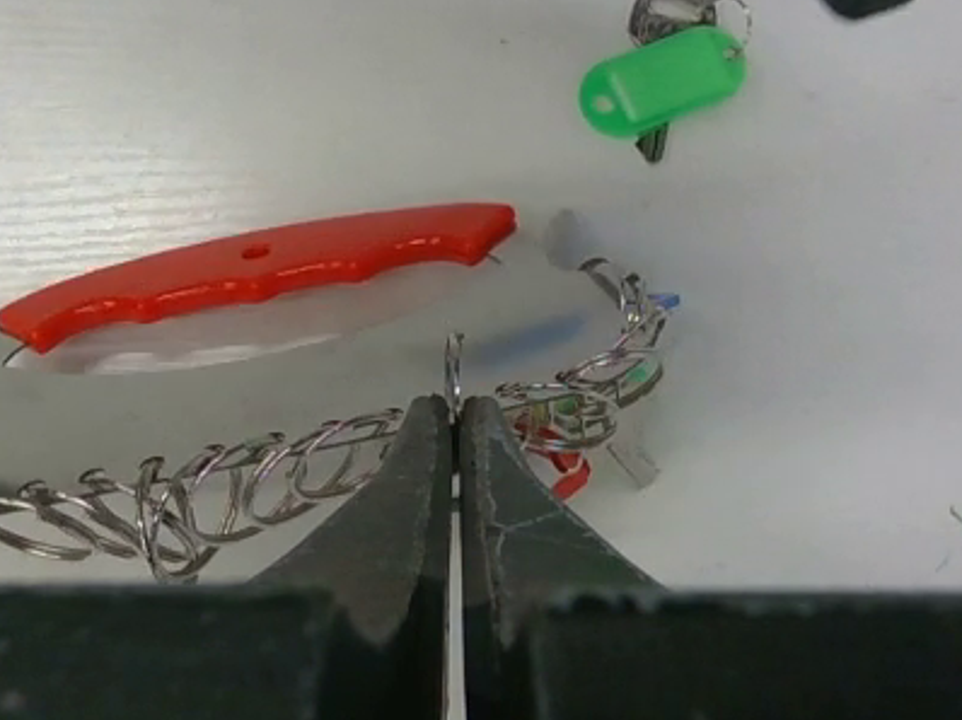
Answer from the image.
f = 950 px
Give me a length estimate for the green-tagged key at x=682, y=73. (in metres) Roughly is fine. 0.05 metres
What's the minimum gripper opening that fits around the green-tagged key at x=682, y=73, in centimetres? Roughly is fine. 2 centimetres
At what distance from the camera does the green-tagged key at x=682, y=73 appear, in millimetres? 251 millimetres
